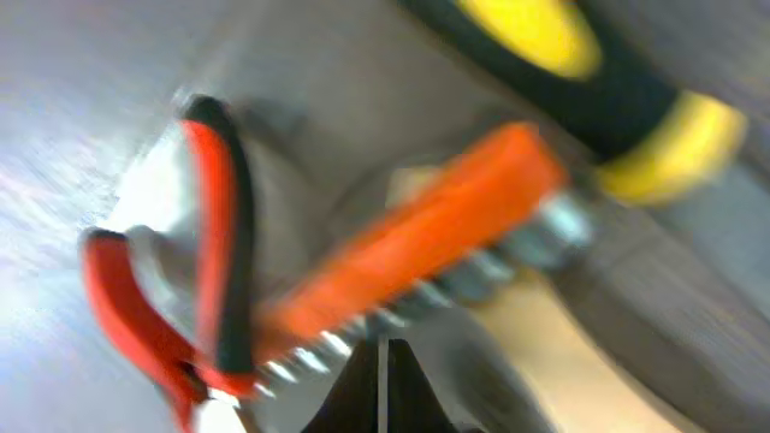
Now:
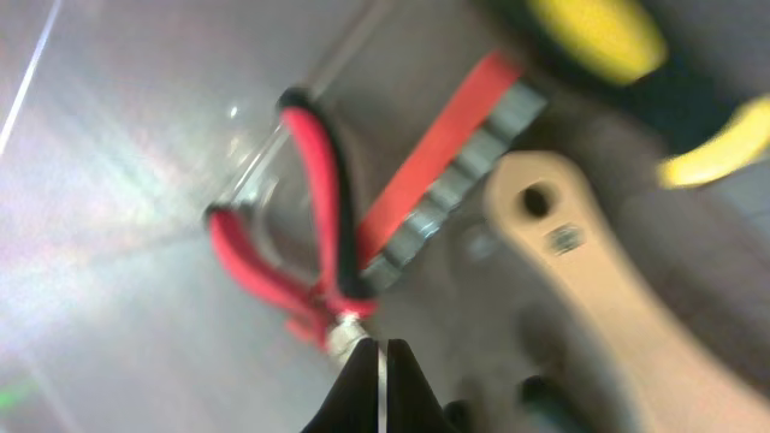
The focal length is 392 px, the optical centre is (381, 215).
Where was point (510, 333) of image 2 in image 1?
[440, 373]
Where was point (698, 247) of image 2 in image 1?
[642, 268]
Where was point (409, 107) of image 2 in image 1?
[314, 109]
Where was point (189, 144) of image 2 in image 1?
[59, 155]
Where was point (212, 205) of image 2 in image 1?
[89, 228]
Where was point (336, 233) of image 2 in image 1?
[217, 267]
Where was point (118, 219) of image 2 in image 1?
out of view
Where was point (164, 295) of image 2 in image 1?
[38, 338]
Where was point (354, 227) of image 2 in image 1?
[242, 258]
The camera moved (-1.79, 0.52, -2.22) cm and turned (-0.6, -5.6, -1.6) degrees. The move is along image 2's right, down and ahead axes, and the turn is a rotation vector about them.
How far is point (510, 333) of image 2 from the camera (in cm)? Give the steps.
Same point in image 1: (440, 373)
Lens distortion: small
Corrected for the turn = (440, 373) rotated by (0.6, 5.6, 1.6) degrees = (475, 373)
Parallax in y = 373 − 333 = 40 px
Pixels from centre = 373 − 215 = 158 px
Depth = (focal length × move down − pixels from centre × move ahead) / parallax = (392 × 0.52 − 158 × (-2.22)) / 40 = (203.84 − (-350.76)) / 40 = 554.6 / 40 = 13.9 cm
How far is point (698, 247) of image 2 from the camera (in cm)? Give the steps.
Same point in image 1: (642, 268)
Lens distortion: small
Corrected for the turn = (642, 268) rotated by (0.6, 5.6, 1.6) degrees = (699, 276)
Parallax in y = 276 − 247 = 29 px
Pixels from centre = 276 − 215 = 61 px
Depth = (focal length × move down − pixels from centre × move ahead) / parallax = (392 × 0.52 − 61 × (-2.22)) / 29 = (203.84 − (-135.42)) / 29 = 339.26 / 29 = 11.7 cm
